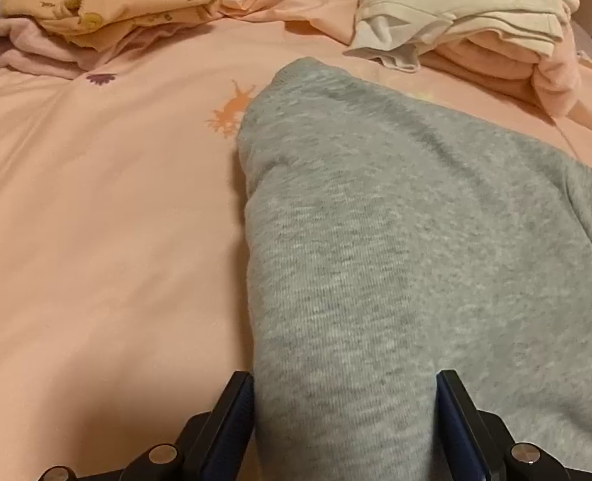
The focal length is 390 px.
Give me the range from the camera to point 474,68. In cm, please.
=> The camera is 39.8 centimetres from point 474,68.
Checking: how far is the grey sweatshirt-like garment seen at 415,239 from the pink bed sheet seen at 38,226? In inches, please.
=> Around 6.9 inches.
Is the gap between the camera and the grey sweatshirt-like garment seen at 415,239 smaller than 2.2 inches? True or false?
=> false
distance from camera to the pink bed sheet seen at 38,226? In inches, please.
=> That's 6.5 inches.
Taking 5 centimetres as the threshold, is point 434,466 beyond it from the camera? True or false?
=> true
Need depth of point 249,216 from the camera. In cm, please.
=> Point 249,216 sits about 14.5 centimetres away.
